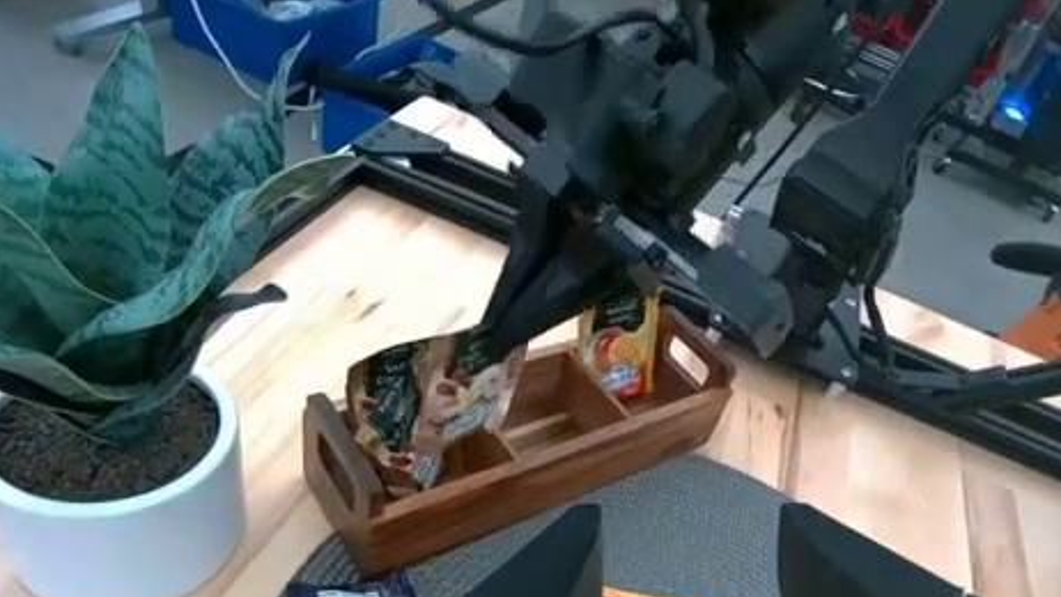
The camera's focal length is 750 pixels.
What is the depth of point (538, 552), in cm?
8.7
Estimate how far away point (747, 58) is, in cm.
29.1
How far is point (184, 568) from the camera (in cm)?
32.1
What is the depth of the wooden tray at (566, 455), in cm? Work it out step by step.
True span: about 24.8 cm
Edges: (314, 492), (729, 392)
Apparent span = sqrt((729 - 314)^2 + (492 - 392)^2) = 427 px
Depth = focal length * true span / apparent span = 750 * 24.8 / 427 = 43.6 cm
